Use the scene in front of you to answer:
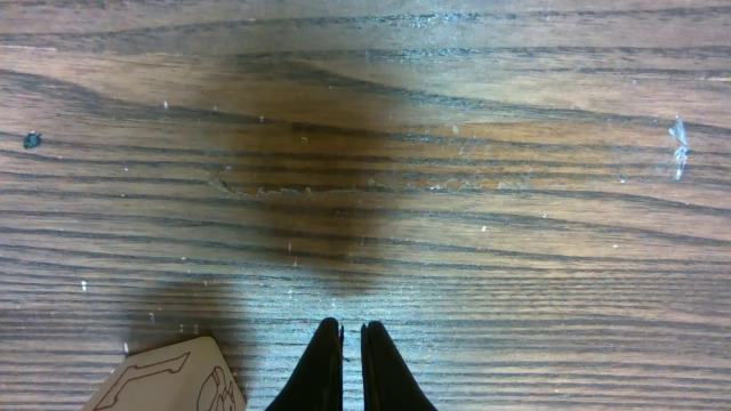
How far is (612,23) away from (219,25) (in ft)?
0.321

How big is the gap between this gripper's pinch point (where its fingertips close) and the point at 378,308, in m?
0.018

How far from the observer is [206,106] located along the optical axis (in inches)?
3.69

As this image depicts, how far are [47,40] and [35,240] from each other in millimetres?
53

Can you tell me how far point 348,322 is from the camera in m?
0.113

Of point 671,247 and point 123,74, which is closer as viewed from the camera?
point 123,74

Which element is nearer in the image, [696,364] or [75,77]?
[75,77]

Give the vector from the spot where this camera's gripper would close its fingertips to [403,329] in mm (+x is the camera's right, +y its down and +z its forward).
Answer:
(13, 4, 20)

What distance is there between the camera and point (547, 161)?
102 mm

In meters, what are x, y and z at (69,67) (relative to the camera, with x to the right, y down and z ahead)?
(-0.072, -0.033, 0.090)

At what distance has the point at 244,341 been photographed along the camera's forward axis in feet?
0.370

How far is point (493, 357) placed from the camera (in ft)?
0.390

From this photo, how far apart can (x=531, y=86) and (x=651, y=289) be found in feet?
0.250

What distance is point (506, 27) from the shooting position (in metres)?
0.092

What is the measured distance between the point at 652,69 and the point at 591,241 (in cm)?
4.9

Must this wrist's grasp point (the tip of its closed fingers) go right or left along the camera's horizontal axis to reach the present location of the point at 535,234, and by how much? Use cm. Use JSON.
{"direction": "right", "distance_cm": 5.1}

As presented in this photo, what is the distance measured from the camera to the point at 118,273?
105 millimetres

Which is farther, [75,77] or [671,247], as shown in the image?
[671,247]

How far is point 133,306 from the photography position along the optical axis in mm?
108

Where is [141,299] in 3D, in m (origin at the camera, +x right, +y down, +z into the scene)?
(-0.065, 0.028, 0.108)

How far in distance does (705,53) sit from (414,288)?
0.099 metres

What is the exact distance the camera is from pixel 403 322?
114 millimetres

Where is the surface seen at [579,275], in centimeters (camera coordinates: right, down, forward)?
(6.6, 2.2, 11.2)

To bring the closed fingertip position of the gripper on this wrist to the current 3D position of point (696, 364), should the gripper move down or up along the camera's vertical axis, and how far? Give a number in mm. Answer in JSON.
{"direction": "down", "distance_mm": 19}
